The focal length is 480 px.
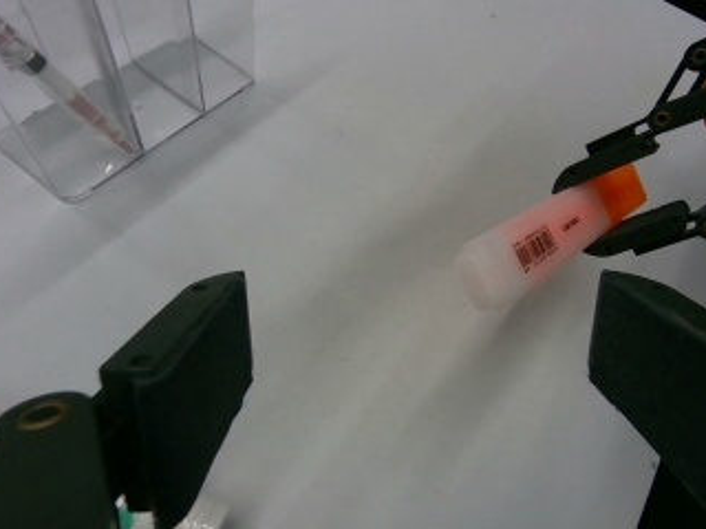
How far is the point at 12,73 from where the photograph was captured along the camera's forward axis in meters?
0.17

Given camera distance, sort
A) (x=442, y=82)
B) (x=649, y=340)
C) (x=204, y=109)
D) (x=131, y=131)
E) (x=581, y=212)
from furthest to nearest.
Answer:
(x=442, y=82)
(x=204, y=109)
(x=131, y=131)
(x=581, y=212)
(x=649, y=340)

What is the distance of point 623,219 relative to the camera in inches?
7.75

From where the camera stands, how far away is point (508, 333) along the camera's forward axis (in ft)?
0.76

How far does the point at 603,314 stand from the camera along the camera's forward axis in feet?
0.29

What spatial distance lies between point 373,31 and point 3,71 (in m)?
0.23

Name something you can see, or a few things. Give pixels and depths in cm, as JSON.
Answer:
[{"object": "highlighter", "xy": [543, 245], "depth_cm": 16.3}]

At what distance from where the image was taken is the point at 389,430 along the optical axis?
20.0 cm

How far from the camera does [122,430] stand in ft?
0.21

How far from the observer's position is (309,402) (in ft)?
0.66

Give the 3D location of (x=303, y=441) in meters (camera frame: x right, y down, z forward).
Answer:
(-0.020, 0.071, 0.194)

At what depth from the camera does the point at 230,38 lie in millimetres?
247

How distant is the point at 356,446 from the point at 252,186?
0.14 metres

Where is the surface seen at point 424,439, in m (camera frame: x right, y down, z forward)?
(0.031, 0.074, 0.200)

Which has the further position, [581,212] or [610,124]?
[610,124]

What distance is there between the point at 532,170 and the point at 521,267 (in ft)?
0.50

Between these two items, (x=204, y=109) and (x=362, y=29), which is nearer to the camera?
(x=204, y=109)

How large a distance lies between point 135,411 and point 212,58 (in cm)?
22.3
